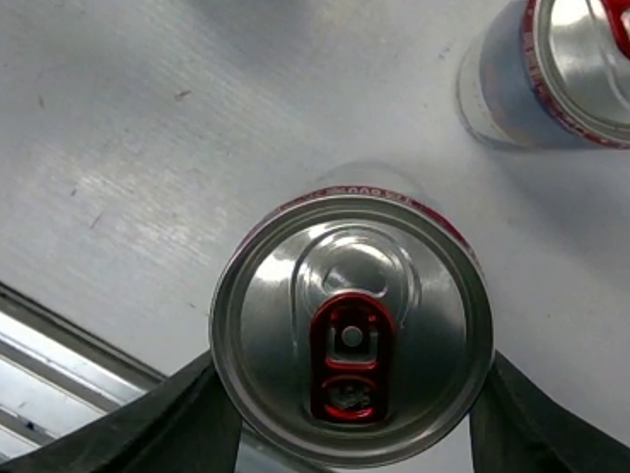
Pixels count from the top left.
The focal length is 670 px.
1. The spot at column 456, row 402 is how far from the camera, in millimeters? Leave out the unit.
123
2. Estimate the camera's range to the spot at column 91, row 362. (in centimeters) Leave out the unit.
30.2
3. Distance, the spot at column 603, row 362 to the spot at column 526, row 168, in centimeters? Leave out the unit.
9.3
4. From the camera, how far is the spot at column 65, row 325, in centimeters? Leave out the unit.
30.1
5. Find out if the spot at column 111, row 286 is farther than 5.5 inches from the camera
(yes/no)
Yes.
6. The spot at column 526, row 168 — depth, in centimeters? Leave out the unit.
27.7
